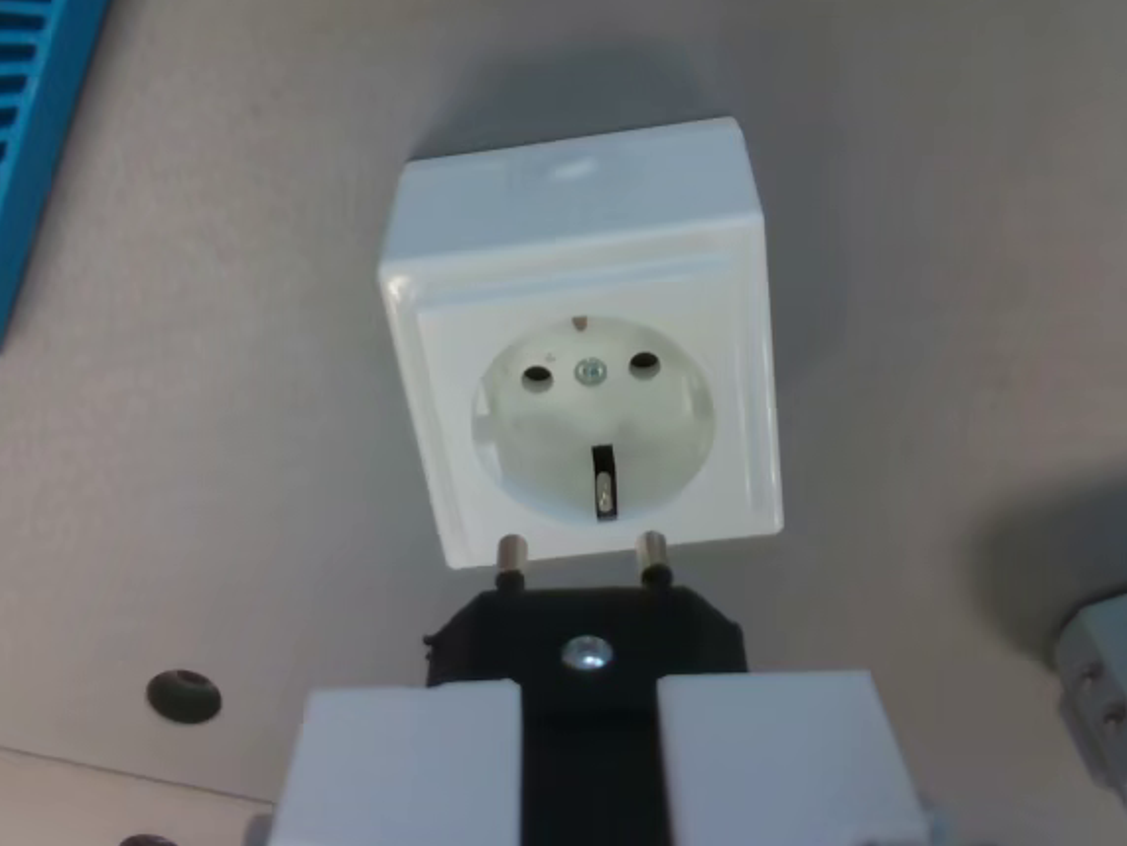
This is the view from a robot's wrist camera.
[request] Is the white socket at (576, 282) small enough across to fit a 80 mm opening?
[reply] Yes
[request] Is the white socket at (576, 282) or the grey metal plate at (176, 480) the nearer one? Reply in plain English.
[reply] Looking at the white socket at (576, 282) and the grey metal plate at (176, 480), the camera sits closer to the white socket.
